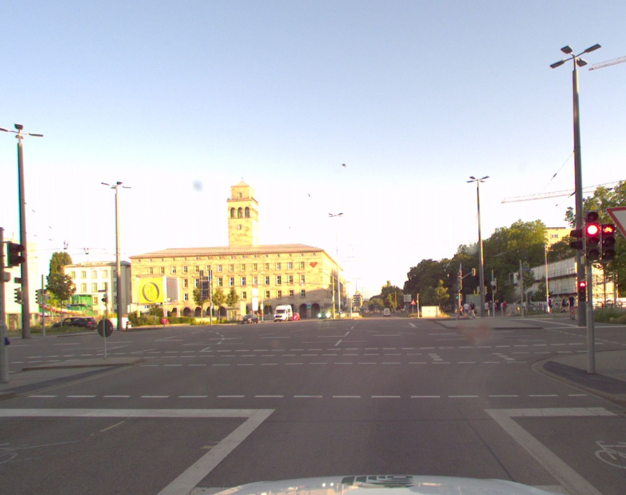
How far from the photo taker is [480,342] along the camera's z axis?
16.4 m

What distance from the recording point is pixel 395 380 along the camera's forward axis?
8.91 metres

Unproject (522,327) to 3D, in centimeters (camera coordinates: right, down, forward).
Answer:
(1145, 420, 2213)

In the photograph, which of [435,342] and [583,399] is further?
[435,342]

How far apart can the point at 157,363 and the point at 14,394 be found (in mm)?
5272

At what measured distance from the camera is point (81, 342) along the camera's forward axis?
26489 mm

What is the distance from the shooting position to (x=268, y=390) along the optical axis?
27.1 ft

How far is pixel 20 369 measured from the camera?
14378 mm

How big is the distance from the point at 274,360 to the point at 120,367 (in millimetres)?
4173

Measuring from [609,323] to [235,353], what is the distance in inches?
829

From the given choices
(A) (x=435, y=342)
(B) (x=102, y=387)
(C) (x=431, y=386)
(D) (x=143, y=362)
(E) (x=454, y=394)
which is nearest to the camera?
(E) (x=454, y=394)

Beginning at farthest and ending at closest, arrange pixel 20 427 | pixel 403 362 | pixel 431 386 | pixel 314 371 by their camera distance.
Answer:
pixel 403 362
pixel 314 371
pixel 431 386
pixel 20 427

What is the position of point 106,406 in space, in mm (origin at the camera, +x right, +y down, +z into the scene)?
(-3326, 2589, 7391)

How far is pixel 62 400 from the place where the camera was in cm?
808

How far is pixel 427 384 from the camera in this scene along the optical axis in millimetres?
8420

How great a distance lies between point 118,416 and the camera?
6.57m

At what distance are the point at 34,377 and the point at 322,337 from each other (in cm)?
1309

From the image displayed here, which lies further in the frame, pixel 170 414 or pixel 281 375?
pixel 281 375

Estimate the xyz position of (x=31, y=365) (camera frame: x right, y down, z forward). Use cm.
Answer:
(-907, 390, 1530)

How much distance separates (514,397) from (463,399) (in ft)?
3.21

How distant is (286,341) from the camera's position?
2041 centimetres

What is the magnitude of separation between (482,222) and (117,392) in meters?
42.4

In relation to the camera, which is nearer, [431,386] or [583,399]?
[583,399]
